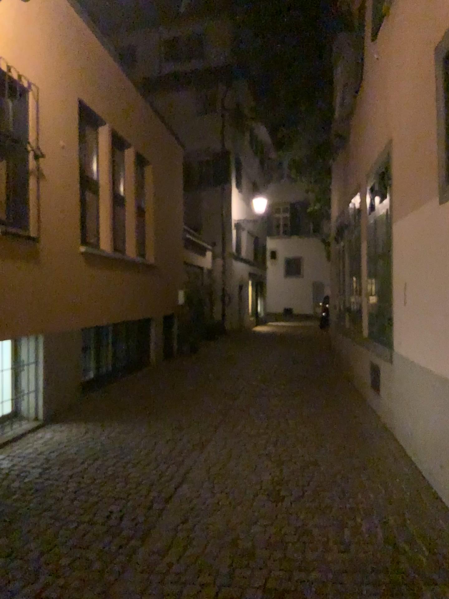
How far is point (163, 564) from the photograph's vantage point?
2.84m

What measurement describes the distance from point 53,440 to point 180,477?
1.53m

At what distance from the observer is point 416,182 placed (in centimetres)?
419

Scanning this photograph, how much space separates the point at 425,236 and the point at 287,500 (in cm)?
235

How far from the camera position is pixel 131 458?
4508 millimetres

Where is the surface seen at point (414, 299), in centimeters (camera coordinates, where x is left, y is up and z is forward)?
(-166, -6, 439)

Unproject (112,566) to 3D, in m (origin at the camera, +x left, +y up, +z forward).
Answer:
(0.63, -1.54, 2.83)

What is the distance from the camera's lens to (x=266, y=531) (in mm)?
3166

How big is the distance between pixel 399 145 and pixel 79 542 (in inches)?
154

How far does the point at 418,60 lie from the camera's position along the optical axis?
394 cm

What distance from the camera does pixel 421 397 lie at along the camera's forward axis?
4203mm

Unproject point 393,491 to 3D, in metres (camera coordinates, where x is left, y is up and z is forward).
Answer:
(-1.24, -1.45, 3.69)

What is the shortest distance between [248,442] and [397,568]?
235 centimetres

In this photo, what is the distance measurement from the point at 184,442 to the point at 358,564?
2.48 m

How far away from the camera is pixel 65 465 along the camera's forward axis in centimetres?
428

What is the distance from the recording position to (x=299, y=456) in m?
4.49

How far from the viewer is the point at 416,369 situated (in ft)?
14.2
